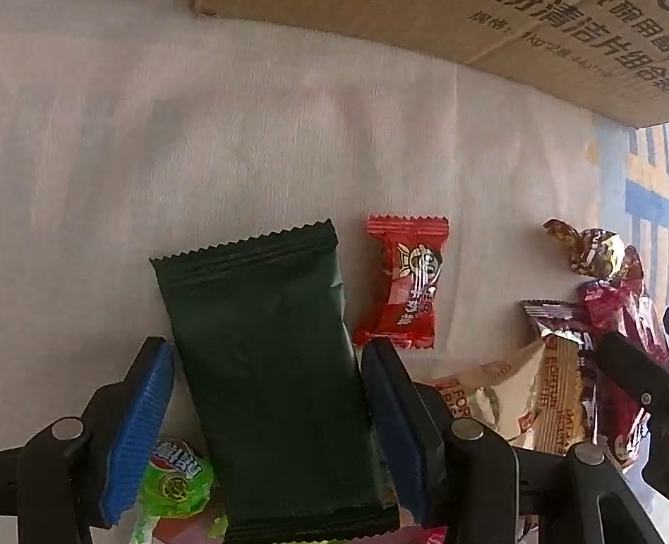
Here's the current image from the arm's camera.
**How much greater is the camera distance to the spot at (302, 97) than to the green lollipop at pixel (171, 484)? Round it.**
1 inch

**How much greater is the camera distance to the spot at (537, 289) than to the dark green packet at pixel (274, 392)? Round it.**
2 inches

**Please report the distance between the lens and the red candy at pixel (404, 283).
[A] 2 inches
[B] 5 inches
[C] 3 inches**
B

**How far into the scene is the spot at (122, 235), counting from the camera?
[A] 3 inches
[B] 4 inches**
B

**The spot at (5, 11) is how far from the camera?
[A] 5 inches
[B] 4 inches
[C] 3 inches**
B

